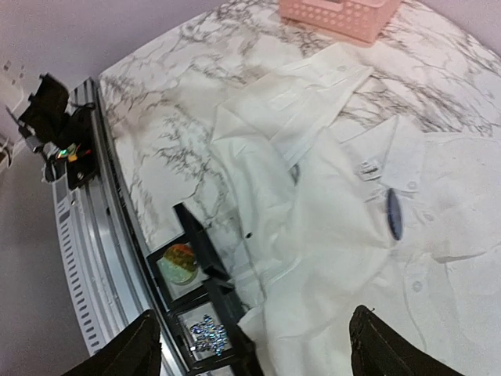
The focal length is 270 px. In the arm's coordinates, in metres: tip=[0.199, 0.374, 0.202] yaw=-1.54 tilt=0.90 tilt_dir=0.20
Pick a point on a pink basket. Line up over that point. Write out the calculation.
Pink basket: pixel (357, 19)
Spot straight below the gripper: (284, 315)
Error right in the picture ≈ 0.153 m
Error up in the picture ≈ 0.401 m
Picture right, in the arm's axes = (cos(yaw), sin(yaw)) = (cos(-1.54), sin(-1.54)) = (0.031, -1.000)
Picture up, in the arm's axes = (-sin(yaw), cos(yaw)) = (1.000, 0.031)
Move = error right × picture right + error up × picture up = 0.153 × (0.031, -1.000) + 0.401 × (1.000, 0.031) = (0.406, -0.141) m
Target = tip + move = (0.199, 0.374) + (0.406, -0.141) = (0.605, 0.233) m
Distance to move = √(0.406² + (-0.141)²) = 0.430 m
Lined up already (within 0.02 m)? 0.430 ≥ 0.02, so no
